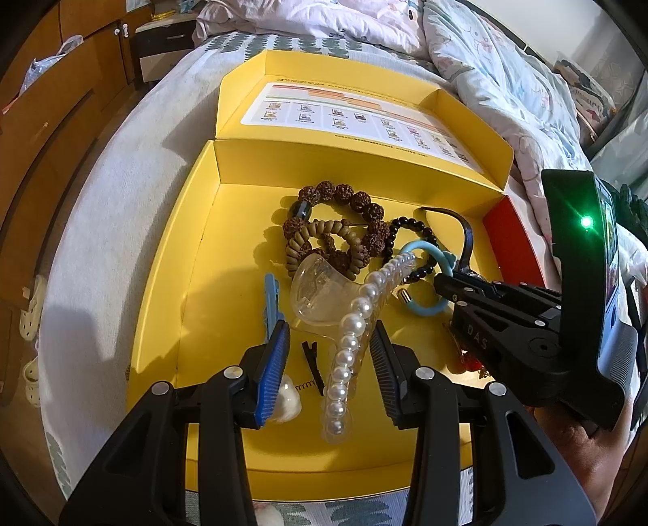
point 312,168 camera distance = 8.7 inches
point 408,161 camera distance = 8.5 inches
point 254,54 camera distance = 14.3 inches
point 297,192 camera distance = 9.4 inches
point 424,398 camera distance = 2.6 inches
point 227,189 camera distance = 8.9 inches
